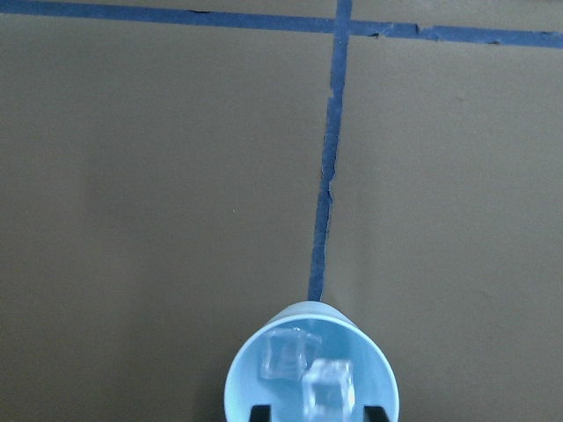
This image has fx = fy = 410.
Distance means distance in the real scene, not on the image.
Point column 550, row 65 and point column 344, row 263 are 7.1 in apart.
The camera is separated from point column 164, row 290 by 10.6 in.
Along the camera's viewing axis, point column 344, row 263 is 10.3 in out.
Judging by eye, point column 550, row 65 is 10.1 in from the camera.
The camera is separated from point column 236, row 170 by 10.5 in.
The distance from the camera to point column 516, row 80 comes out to 10.1 in.
